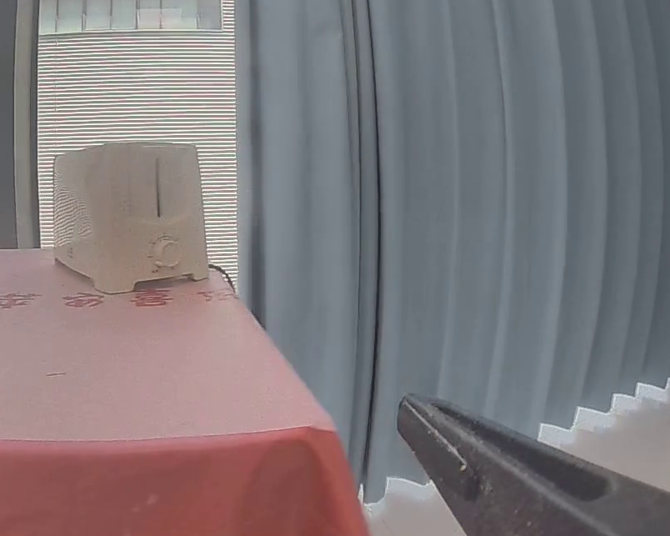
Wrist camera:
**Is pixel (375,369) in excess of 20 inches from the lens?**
Yes.

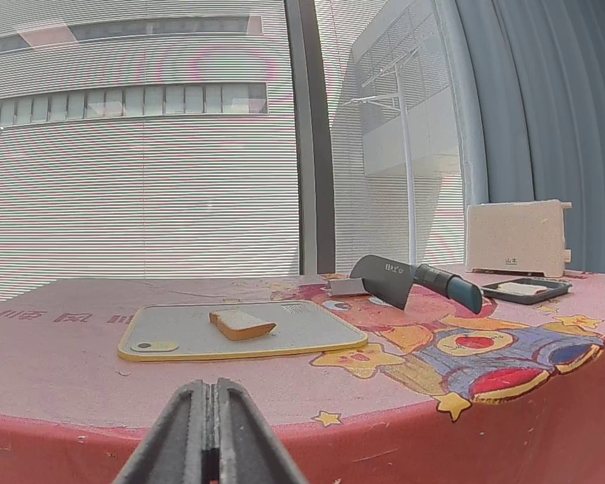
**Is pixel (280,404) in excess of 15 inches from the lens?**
No.

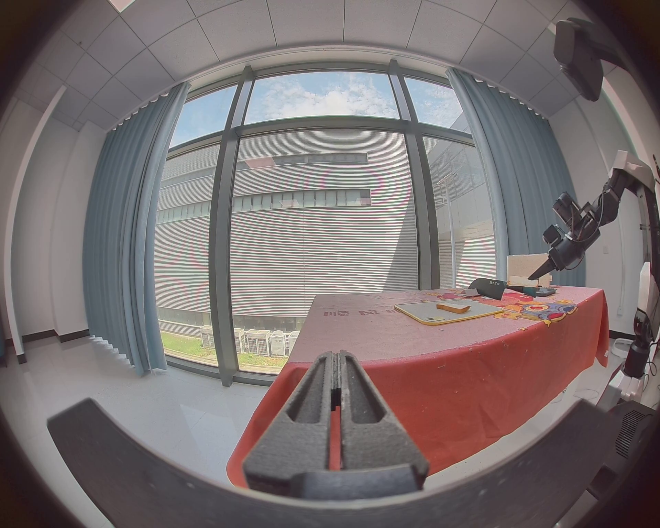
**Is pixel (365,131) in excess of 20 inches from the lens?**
Yes.

